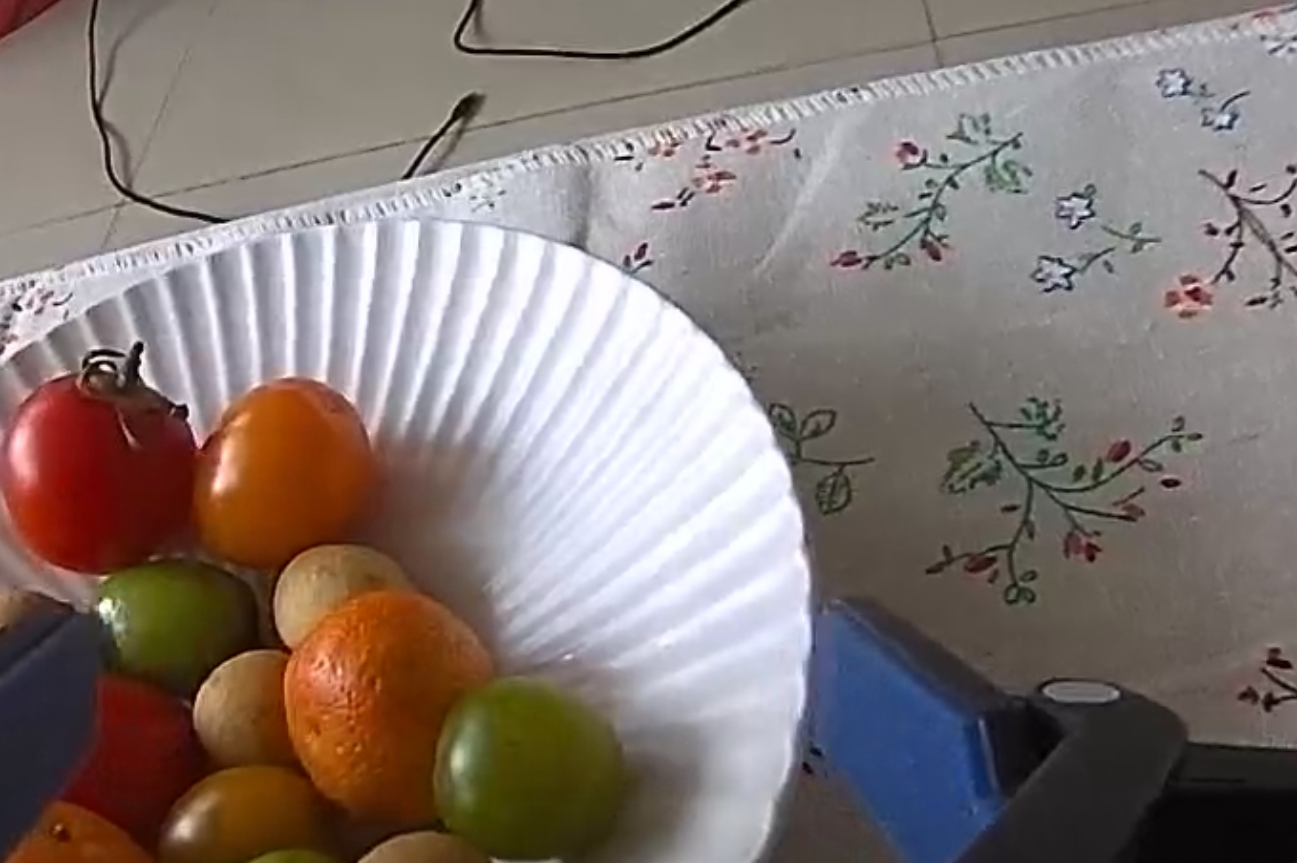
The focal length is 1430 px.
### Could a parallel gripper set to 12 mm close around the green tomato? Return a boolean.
False

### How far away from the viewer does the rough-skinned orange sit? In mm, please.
208 mm

